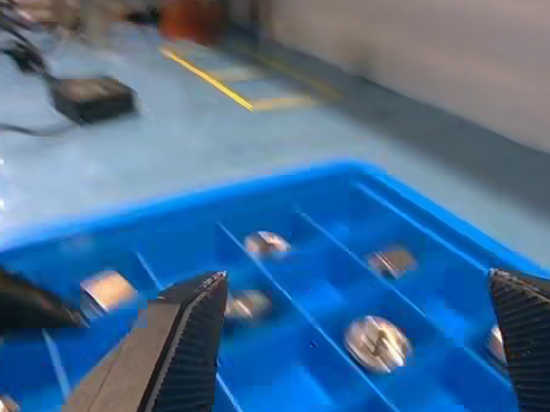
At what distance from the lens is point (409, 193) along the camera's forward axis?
1.055 ft

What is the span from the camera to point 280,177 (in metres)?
0.337

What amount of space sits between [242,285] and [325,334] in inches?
2.47

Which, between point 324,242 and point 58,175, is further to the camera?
point 58,175

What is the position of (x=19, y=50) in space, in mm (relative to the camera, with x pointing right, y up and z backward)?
(-374, 228, -729)

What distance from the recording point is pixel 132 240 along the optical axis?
28.4cm

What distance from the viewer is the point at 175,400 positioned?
0.233 feet

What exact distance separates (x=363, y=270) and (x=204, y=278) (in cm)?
20.5

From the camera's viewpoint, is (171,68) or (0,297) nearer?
(0,297)

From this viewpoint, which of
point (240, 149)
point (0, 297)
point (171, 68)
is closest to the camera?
point (0, 297)

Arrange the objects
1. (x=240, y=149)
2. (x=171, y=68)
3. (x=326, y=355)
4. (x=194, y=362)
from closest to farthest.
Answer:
(x=194, y=362) → (x=326, y=355) → (x=240, y=149) → (x=171, y=68)

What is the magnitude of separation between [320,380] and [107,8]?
0.795 meters

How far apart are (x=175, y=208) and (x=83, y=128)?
0.317 metres

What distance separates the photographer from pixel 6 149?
19.52 inches

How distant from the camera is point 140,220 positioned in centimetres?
28.2

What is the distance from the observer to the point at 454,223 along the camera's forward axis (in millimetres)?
295

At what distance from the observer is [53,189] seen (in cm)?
43.9

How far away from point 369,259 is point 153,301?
240mm

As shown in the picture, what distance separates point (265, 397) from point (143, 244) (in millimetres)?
117

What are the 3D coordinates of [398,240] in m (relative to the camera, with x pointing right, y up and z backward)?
(0.086, -0.024, -0.325)

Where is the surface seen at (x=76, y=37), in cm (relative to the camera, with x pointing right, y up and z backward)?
(-34.9, 29.6, -86.9)

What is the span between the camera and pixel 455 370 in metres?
0.239

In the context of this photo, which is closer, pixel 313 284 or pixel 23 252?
pixel 23 252
